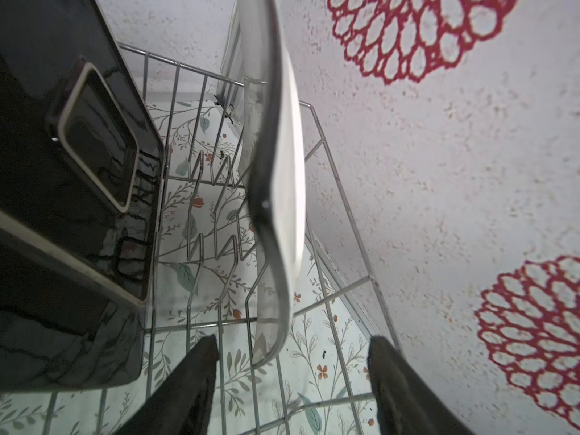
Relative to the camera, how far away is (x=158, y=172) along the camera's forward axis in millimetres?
218

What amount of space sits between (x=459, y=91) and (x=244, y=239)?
0.268 metres

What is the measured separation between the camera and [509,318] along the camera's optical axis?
252 mm

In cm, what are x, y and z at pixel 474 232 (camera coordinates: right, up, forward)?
(19.5, -1.5, 25.3)

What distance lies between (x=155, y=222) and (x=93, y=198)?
0.071m

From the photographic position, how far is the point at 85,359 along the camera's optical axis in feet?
0.391

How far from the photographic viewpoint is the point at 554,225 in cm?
20.8

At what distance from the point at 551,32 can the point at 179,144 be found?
14.97 inches

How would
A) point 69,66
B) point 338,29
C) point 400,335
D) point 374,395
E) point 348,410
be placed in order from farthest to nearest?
point 400,335
point 338,29
point 348,410
point 69,66
point 374,395

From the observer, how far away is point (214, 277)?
0.260m

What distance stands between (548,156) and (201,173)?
34.9 centimetres

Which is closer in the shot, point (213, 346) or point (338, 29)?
point (213, 346)

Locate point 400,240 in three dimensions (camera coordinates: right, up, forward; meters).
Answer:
(0.144, -0.028, 0.315)

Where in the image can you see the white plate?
(288,169)

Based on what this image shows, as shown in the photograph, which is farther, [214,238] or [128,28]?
[128,28]

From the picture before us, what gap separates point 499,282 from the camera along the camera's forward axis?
0.250 metres

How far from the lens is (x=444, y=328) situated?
1.001 ft

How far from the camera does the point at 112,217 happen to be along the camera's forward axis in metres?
0.139
